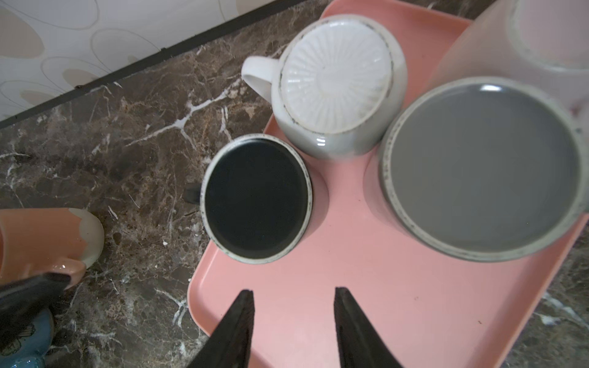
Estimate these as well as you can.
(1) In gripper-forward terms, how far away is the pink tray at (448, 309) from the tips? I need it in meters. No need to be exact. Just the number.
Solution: 0.05
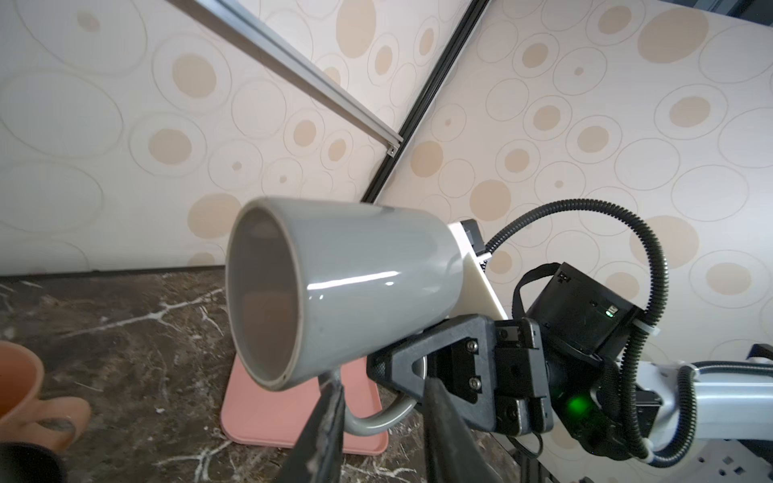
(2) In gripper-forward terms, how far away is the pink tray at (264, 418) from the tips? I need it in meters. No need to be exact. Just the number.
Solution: 0.18
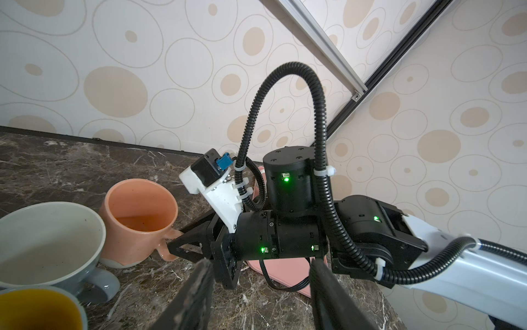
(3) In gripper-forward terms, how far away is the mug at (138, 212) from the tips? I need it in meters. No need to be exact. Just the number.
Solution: 0.17
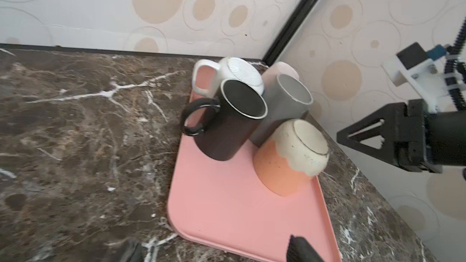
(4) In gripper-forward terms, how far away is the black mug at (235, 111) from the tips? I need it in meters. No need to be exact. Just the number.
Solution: 0.23
